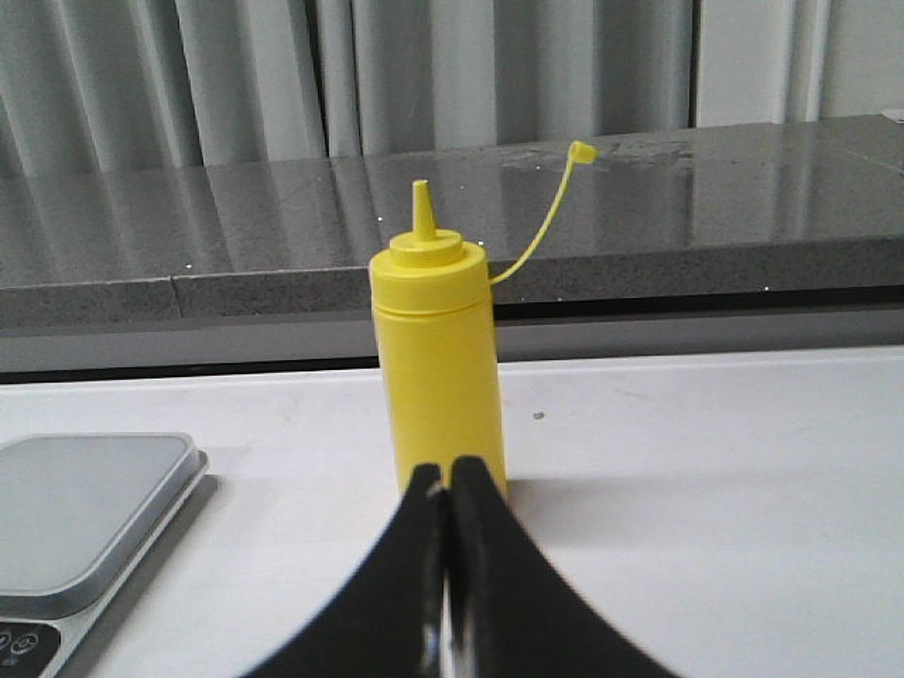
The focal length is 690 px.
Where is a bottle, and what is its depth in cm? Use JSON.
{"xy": [431, 295], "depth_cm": 33.0}
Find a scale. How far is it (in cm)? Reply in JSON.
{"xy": [86, 500], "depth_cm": 41.1}
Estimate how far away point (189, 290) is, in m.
0.60
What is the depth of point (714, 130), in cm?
107.0
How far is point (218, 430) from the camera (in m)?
0.54
